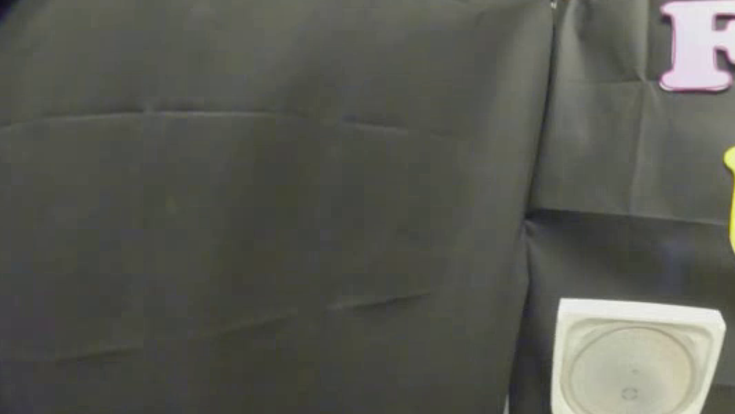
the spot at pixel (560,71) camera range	1215mm
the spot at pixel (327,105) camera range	909mm
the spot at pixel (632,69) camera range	1012mm
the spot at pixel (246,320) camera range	812mm
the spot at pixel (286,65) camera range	860mm
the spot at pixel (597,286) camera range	985mm
